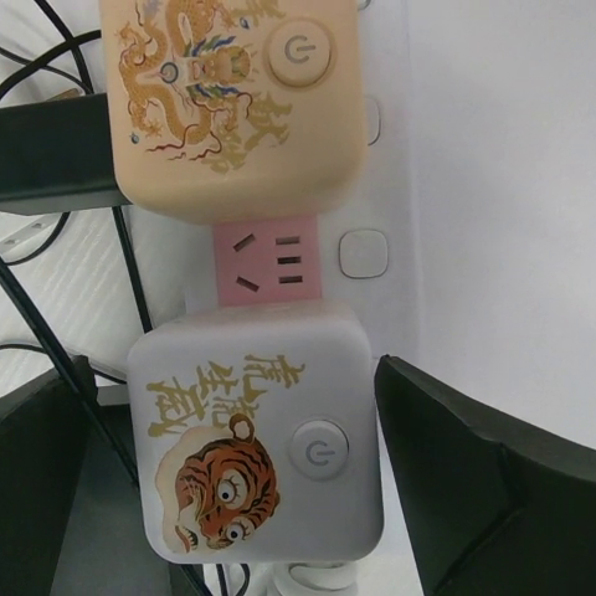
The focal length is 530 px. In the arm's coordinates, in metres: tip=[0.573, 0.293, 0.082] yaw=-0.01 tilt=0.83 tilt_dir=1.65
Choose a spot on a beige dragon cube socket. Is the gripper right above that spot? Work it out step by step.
Beige dragon cube socket: pixel (235, 71)
Going straight down, the gripper lands at: (233, 358)
Error right in the image ~ 0.004 m
Error up in the image ~ 0.067 m
Image right, in the arm's axes = (cos(yaw), sin(yaw)) = (cos(-0.01), sin(-0.01)) = (1.000, -0.010)
Image up, in the arm's axes = (-sin(yaw), cos(yaw)) = (0.010, 1.000)
Move = error right * image right + error up * image up = 0.004 * (1.000, -0.010) + 0.067 * (0.010, 1.000) = (0.005, 0.067) m
Goal = tip + move = (0.573, 0.293) + (0.005, 0.067) = (0.578, 0.360) m
Distance to move = sqrt(0.005**2 + 0.067**2) = 0.067 m
Lined up (within 0.02 m)? 0.067 >= 0.02, so no
